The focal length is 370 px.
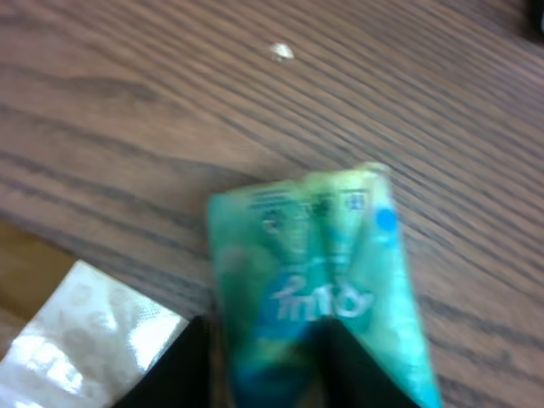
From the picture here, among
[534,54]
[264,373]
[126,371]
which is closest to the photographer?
[264,373]

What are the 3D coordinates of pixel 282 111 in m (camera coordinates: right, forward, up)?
(0.004, 0.123, 0.031)

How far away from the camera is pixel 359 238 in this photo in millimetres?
86

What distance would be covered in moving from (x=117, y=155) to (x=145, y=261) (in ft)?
0.115

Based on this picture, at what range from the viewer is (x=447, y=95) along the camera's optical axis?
12.6cm

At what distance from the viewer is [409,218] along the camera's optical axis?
0.118 metres

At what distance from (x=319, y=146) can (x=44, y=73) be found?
9.4 centimetres

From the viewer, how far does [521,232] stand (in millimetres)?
119

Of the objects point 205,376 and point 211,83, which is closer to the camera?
point 205,376

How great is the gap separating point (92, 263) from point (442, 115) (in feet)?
0.406

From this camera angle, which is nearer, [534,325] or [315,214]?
[315,214]

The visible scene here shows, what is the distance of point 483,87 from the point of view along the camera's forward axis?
12.7 cm

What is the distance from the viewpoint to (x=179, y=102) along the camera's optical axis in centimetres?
12.2

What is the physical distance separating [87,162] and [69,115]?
0.057 ft

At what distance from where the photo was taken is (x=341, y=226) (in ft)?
0.280

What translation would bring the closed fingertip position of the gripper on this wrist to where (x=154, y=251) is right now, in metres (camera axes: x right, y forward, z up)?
(-0.037, 0.019, 0.020)

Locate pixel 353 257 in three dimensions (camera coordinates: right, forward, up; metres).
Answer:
(0.019, 0.085, -0.012)

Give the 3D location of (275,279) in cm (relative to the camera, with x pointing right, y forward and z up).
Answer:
(0.1, 8.2, -1.7)

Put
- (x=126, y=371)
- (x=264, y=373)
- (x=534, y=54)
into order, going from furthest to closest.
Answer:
(x=534, y=54) > (x=126, y=371) > (x=264, y=373)

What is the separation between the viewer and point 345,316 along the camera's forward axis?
0.271 ft

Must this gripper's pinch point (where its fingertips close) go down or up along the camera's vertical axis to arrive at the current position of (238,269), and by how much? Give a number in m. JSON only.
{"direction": "up", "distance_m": 0.020}

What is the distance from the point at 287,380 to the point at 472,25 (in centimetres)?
13.4

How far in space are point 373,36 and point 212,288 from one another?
0.102 metres

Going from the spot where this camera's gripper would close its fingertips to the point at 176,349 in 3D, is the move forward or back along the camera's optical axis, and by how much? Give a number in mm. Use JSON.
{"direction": "back", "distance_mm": 20}

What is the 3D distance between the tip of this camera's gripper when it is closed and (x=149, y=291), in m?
0.042

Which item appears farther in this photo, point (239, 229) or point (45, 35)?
point (45, 35)

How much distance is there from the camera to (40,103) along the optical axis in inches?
4.71
